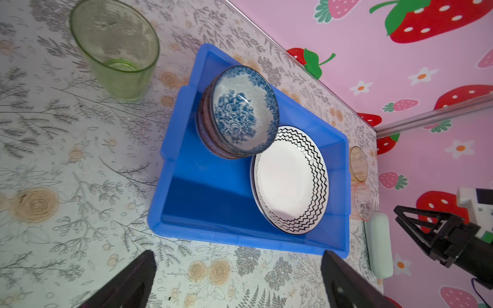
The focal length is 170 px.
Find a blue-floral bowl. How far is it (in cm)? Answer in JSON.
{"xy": [244, 107], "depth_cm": 29.1}
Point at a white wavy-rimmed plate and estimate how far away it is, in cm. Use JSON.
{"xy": [288, 172], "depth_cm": 39.5}
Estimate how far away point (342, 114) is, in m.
0.602
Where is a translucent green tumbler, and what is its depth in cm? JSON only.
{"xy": [127, 60], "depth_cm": 27.3}
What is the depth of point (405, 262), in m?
0.583
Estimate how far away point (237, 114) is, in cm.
28.8
